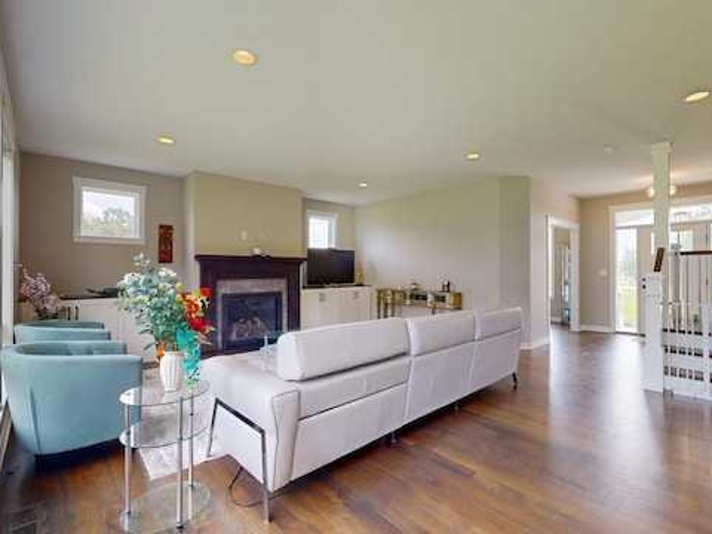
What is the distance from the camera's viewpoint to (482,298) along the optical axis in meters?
5.93

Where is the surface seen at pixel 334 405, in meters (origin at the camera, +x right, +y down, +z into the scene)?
(-0.12, 0.78, 2.12)

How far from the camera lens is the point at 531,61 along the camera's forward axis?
2466 mm

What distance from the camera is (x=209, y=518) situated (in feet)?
6.12

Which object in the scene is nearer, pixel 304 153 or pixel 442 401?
pixel 442 401

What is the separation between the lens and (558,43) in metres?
2.26

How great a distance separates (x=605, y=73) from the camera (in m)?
2.59

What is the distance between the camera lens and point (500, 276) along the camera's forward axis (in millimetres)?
5663

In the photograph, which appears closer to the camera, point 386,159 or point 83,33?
point 83,33

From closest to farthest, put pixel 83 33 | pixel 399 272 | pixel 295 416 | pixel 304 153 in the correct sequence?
1. pixel 295 416
2. pixel 83 33
3. pixel 304 153
4. pixel 399 272

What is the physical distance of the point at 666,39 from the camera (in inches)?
86.2

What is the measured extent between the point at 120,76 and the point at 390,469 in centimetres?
326

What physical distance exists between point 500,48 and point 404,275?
5107mm

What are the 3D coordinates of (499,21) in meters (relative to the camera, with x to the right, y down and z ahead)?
(0.80, -1.37, 2.08)

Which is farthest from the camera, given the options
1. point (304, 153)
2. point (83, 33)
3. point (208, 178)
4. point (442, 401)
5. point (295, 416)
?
point (208, 178)

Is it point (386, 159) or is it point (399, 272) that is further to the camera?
point (399, 272)

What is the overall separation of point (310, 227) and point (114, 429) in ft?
17.9

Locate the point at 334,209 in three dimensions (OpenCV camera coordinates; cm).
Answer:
(-43, -119, 784)

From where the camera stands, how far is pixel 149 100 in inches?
123

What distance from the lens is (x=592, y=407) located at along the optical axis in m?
3.22

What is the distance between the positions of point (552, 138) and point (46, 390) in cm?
470

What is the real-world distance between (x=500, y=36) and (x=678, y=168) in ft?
14.7

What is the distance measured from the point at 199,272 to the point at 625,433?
16.3ft
